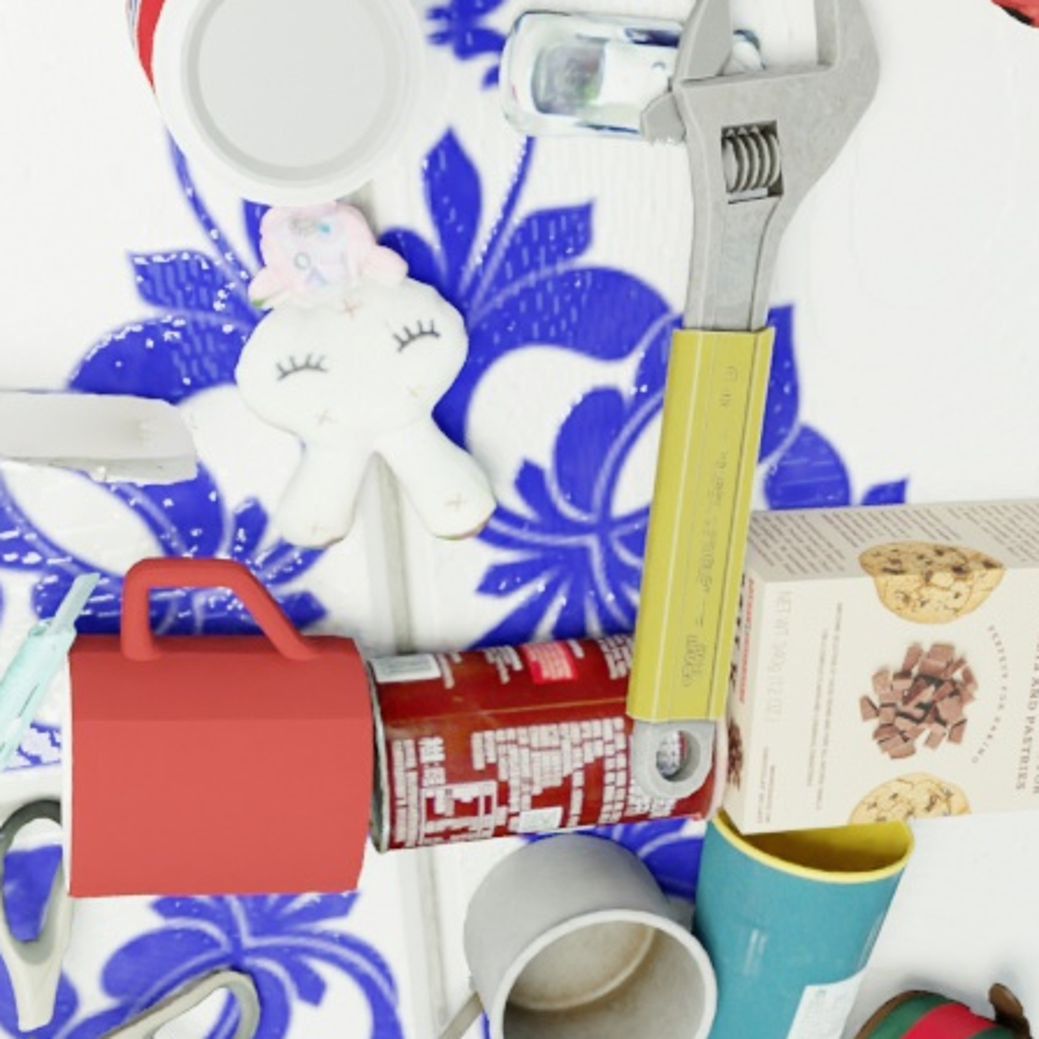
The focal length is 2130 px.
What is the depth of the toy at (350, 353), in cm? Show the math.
Edge pixels: (287, 207), (342, 540)
Real span ≈ 11.0 cm
Span in the image = √((342 − 287)² + (540 − 207)²) = 338 px
Distance from the camera = focal length × real span / span in the image = 2130 × 11.0 / 338 = 69.3 cm
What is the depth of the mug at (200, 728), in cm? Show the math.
Edge pixels: (219, 560), (219, 894)
Real span ≈ 11.2 cm
Span in the image = 894 − 560 = 334 px
Distance from the camera = focal length × real span / span in the image = 2130 × 11.2 / 334 = 71.4 cm
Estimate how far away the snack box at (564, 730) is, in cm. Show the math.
Edge pixels: (375, 810), (716, 778)
Real span ≈ 12.1 cm
Span in the image = √((716 − 375)² + (810 − 778)²) = 342 px
Distance from the camera = focal length × real span / span in the image = 2130 × 12.1 / 342 = 75.4 cm
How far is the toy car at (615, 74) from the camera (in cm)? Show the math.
Edge pixels: (501, 59), (765, 64)
Real span ≈ 8.4 cm
Span in the image = √((765 − 501)² + (64 − 59)²) = 264 px
Distance from the camera = focal length × real span / span in the image = 2130 × 8.4 / 264 = 67.8 cm
